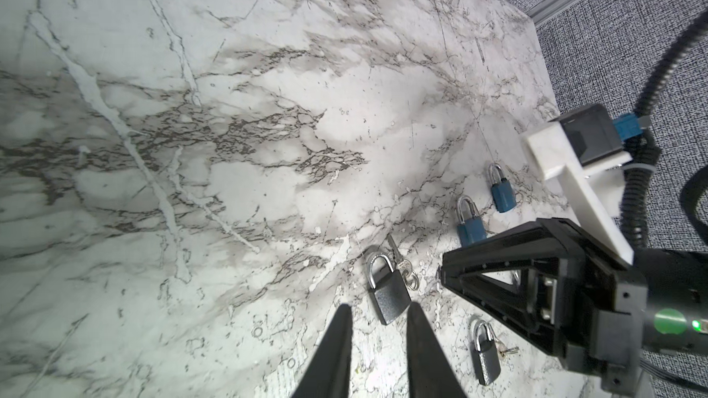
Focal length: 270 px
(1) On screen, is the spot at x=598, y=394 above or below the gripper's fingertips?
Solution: below
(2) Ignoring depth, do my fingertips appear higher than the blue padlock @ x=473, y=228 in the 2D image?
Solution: no
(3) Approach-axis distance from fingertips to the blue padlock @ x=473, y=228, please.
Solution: approx. 17.7 centimeters
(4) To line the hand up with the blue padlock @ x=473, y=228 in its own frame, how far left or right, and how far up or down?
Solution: right: 11.0 centimeters and down: 10.6 centimeters
